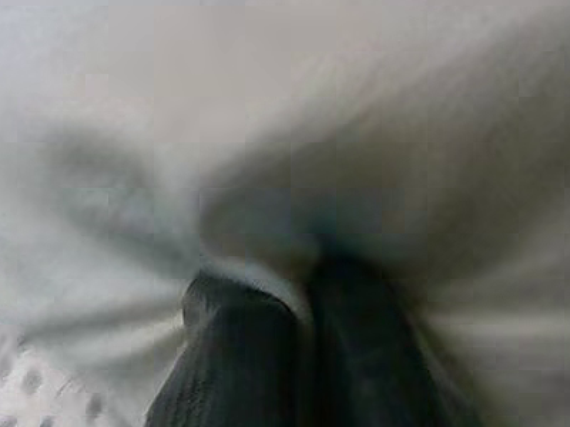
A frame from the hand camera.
What is the distance between the camera and the surface at 228,148? I need it in mm. Tell me briefly.
Answer: The surface at 228,148 sits about 68 millimetres away.
How far into the scene is the surface at 463,323, counting from the camera? I need it in mm. Tell me briefly.
Answer: It's 83 millimetres away.
what is distance of the surface at 435,30 to the camera
I need it in mm. Tell me briefly.
Answer: 66 millimetres.
Estimate how far from the lens the surface at 465,348 is. I need it in mm. Tell me briefly.
Answer: Looks like 83 millimetres.
